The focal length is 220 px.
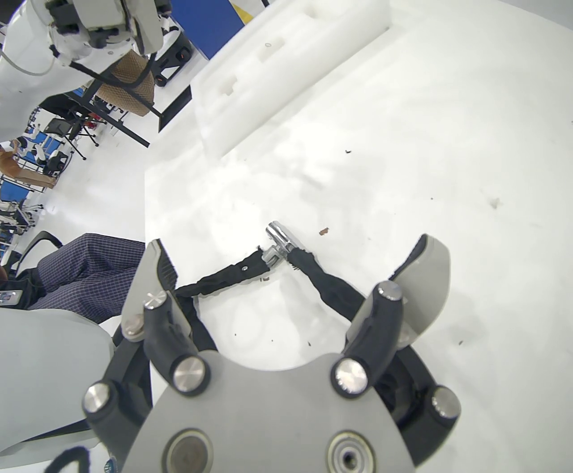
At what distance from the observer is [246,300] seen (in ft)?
0.785

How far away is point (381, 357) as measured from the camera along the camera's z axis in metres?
0.060

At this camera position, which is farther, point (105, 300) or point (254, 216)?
point (105, 300)

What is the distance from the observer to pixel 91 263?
0.858 m

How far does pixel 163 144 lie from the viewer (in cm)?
49.4

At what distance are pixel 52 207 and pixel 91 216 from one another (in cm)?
223.5

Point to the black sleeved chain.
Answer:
[322, 280]

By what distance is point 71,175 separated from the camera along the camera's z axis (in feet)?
12.354

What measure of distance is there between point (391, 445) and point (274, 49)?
1.435 feet

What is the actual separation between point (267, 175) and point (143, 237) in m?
1.806

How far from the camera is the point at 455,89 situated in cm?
19.4

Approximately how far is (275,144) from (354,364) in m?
0.287

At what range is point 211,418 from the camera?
5.0 cm

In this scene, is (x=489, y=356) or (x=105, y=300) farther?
(x=105, y=300)

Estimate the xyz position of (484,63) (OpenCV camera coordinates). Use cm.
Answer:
(20.7, -16.1, 18.5)

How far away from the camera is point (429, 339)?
0.147 meters

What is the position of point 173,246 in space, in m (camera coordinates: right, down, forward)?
(-0.162, 0.031, 0.343)

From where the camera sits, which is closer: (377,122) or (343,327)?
(343,327)
